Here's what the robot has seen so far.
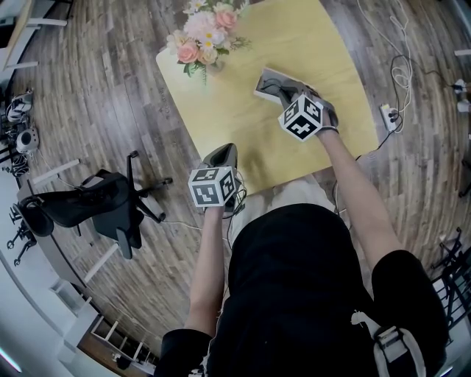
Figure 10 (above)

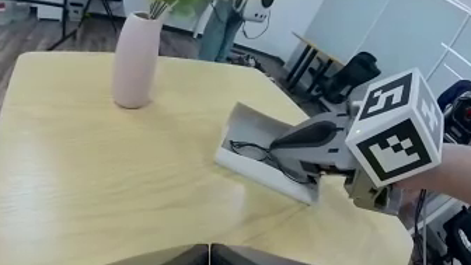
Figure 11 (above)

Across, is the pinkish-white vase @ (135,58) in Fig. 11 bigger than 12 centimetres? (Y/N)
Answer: N
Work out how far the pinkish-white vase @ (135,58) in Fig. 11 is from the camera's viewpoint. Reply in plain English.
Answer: The z-distance from the camera to the pinkish-white vase @ (135,58) in Fig. 11 is 25.0 centimetres.
